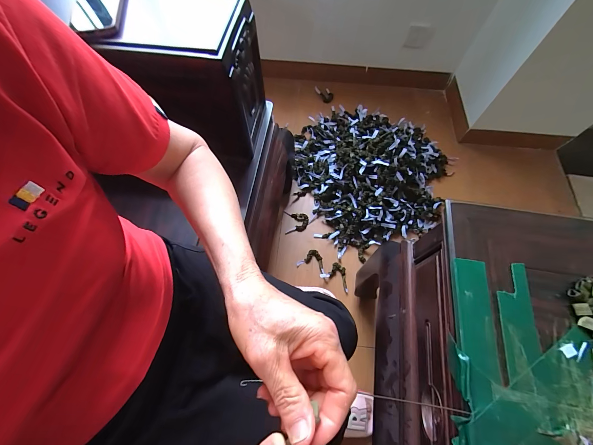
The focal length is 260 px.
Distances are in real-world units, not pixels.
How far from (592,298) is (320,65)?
1273 mm

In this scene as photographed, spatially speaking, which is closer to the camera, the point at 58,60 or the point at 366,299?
the point at 58,60

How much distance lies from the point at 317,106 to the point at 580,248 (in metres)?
1.145

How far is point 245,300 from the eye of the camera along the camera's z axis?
20.2cm

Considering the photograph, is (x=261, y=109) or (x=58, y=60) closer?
(x=58, y=60)

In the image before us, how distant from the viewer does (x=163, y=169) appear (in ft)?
0.986

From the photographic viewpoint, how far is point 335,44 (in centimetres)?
126.3

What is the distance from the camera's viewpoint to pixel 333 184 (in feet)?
3.323

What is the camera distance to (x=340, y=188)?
1.000 metres

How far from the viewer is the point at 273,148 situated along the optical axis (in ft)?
2.595

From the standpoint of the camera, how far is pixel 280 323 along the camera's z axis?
192 mm

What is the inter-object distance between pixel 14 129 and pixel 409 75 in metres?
1.429

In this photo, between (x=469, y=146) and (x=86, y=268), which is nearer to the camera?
(x=86, y=268)

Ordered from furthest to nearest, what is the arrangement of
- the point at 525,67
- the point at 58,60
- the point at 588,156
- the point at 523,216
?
the point at 588,156, the point at 525,67, the point at 523,216, the point at 58,60

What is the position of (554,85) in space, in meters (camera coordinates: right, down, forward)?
(0.850, -0.449, 0.867)

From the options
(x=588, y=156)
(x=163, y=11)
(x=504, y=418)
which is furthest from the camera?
(x=588, y=156)

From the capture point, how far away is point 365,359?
2.688 feet

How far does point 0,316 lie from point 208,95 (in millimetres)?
438

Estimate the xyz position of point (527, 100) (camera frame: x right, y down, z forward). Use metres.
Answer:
(0.812, -0.427, 0.925)

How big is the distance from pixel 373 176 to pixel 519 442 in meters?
0.778

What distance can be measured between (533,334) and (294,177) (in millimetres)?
886

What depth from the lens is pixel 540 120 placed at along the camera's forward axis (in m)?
0.977

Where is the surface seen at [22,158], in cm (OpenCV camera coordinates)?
(-16.4, -3.8, 15.8)
